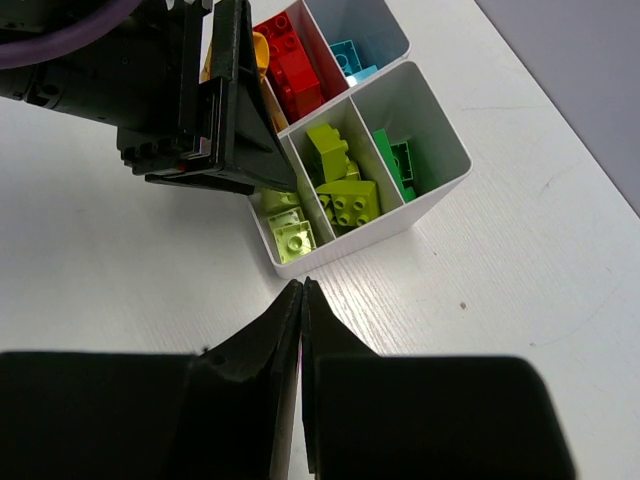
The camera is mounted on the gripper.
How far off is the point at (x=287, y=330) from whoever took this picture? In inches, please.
about 3.8 in

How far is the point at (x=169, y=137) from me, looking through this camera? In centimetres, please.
about 20.1 cm

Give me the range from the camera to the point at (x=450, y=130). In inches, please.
about 10.4 in

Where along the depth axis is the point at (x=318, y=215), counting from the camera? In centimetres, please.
about 30.2 cm

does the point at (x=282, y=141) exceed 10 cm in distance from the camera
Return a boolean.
true

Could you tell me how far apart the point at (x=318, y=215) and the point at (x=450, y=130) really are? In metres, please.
about 0.111 m

